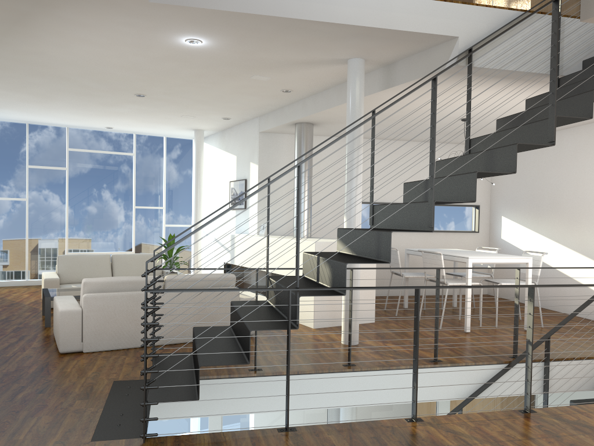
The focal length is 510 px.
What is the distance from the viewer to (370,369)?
369cm

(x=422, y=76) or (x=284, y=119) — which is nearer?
(x=422, y=76)

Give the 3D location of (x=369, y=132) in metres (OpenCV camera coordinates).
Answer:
(0.94, -1.34, 6.66)

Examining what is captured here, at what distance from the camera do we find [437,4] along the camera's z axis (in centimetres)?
370

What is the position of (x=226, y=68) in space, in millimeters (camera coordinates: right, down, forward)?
(-635, -1515, 4636)

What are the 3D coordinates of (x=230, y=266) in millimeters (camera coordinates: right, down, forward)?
(-887, 405, 6869)

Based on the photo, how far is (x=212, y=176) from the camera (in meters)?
8.33

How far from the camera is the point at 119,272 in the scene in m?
6.58

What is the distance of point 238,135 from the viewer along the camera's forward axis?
7.38 m

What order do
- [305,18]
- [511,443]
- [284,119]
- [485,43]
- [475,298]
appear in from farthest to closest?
[475,298] → [284,119] → [305,18] → [485,43] → [511,443]

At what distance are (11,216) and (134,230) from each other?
5.83 feet

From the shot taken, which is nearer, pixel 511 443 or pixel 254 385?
pixel 511 443

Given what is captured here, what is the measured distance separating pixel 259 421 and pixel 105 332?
148 cm

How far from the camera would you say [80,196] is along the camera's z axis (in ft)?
26.4

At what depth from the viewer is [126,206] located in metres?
8.38

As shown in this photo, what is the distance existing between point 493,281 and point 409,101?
2.14m

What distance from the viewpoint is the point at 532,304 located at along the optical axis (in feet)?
9.34

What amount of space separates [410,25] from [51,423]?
11.0 ft

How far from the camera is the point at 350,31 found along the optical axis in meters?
3.69

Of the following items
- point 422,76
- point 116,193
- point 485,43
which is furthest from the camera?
point 116,193

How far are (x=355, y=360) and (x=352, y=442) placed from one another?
4.76 ft

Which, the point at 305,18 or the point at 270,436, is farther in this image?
the point at 305,18

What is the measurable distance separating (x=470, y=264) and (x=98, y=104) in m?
4.64
